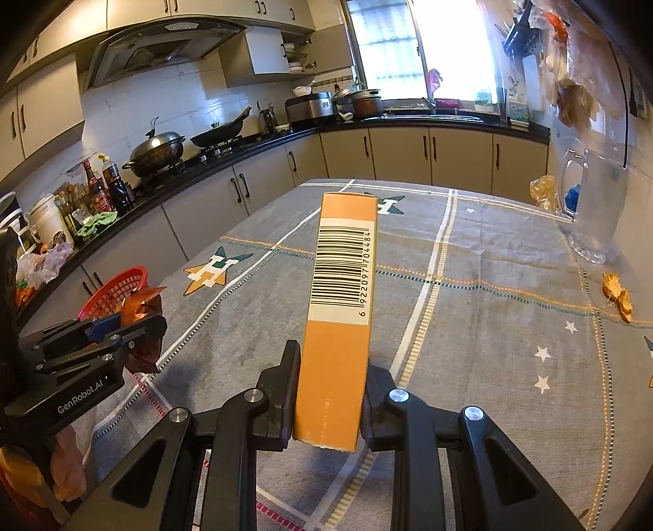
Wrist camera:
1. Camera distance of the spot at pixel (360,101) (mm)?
It's about 1436 mm away.
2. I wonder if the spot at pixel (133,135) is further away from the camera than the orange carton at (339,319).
yes
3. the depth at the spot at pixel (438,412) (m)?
Roughly 0.071 m from the viewpoint.
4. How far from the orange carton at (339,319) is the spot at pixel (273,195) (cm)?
I'd say 131.2 cm.
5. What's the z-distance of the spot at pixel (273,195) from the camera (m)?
It's 1.279 m away.
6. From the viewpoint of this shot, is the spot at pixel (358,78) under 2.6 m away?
yes
